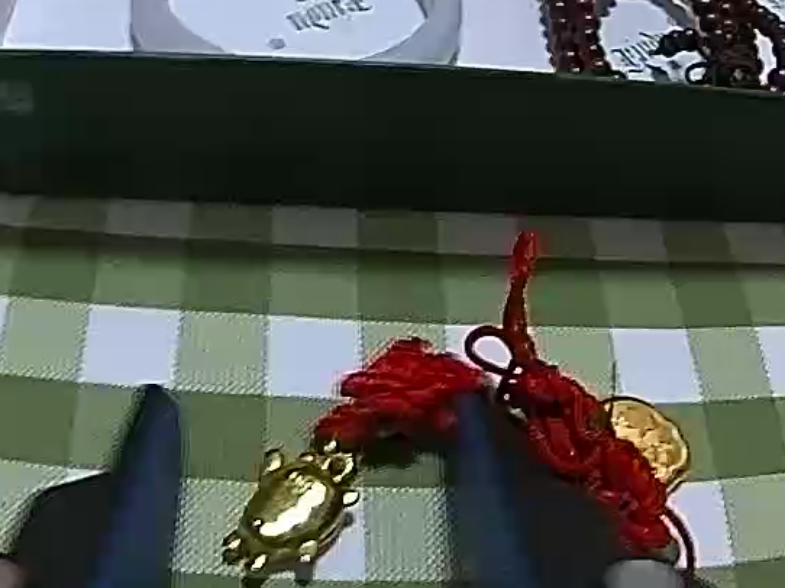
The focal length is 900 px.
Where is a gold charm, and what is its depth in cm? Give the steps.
Pixel: (299, 510)
Edges: (251, 497), (338, 538)
Size in the image = √((338 - 251)² + (538 - 497)²) = 96 px
Real size ≈ 1.3 cm
Depth = focal length × real size / size in the image = 900 × 1.3 / 96 = 12.2 cm
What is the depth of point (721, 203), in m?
0.153
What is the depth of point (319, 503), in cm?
11.6
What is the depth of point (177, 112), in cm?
13.2
